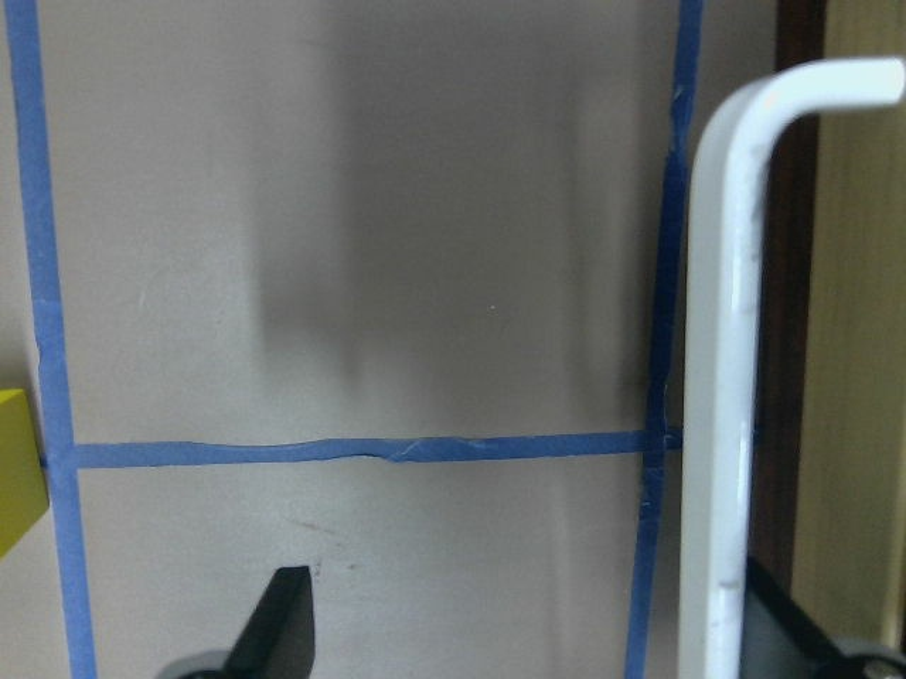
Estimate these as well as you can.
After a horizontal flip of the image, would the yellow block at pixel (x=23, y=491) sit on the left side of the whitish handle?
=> No
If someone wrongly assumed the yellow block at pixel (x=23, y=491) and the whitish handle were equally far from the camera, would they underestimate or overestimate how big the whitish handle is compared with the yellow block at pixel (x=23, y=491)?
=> Overestimate
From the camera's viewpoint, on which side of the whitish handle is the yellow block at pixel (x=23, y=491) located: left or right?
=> Left
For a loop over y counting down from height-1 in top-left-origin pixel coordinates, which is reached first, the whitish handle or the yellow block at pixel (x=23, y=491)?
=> The yellow block
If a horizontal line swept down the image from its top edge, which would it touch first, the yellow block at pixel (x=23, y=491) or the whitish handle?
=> The whitish handle
